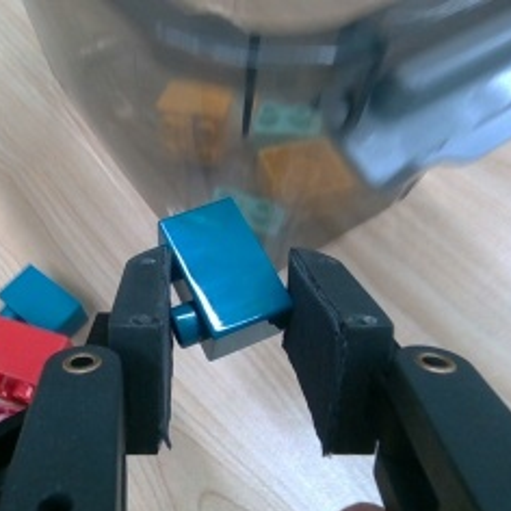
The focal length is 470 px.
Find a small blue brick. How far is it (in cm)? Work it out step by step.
Location: (42, 304)
Endpoints: (8, 283), (74, 332)
Size in pixels = √((74 - 8)² + (332 - 283)²) = 82 px
True size ≈ 3.4 cm
Depth = focal length × true size / size in pixels = 470 × 3.4 / 82 = 19.5 cm
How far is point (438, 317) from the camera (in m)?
0.198
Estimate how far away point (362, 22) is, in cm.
9.3
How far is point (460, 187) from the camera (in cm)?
23.4
